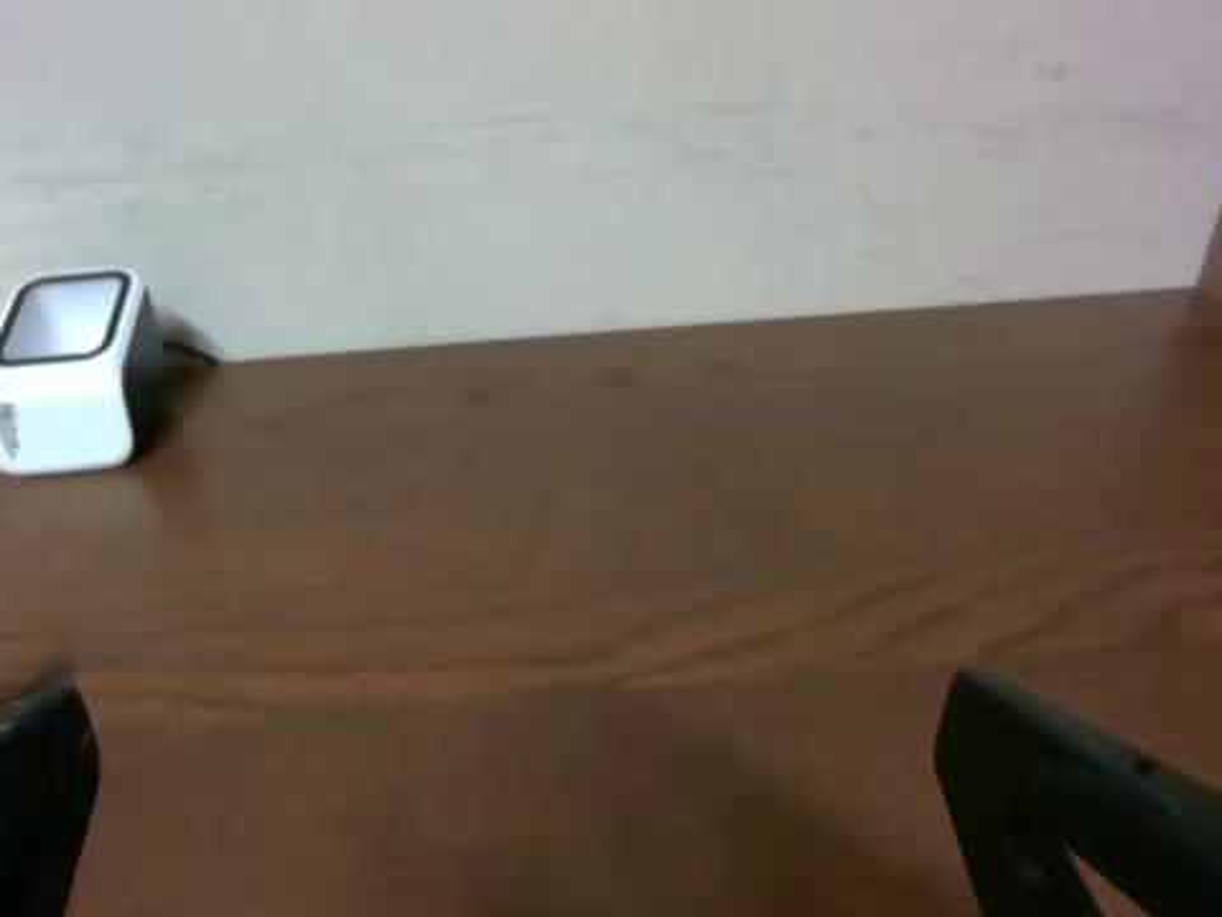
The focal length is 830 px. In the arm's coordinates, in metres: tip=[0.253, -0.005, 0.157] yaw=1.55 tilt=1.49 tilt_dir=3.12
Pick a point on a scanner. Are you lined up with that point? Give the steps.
Scanner: at (64, 375)
Going straight down, the gripper lands: below the image
Gap right in the image ~ -0.250 m
Gap up in the image ~ 0.352 m
Image right, in the arm's axes = (cos(yaw), sin(yaw)) = (cos(1.55), sin(1.55)) = (0.021, 1.000)
Image up, in the arm's axes = (-sin(yaw), cos(yaw)) = (-1.000, 0.021)
Move = gap right * image right + gap up * image up = -0.250 * (0.021, 1.000) + 0.352 * (-1.000, 0.021) = (-0.357, -0.243) m
Goal = tip + move = (0.253, -0.005) + (-0.357, -0.243) = (-0.104, -0.248) m
Length of the move = sqrt((-0.357)**2 + (-0.243)**2) = 0.432 m
Lined up (within 0.02 m)? 0.432 >= 0.02, so no
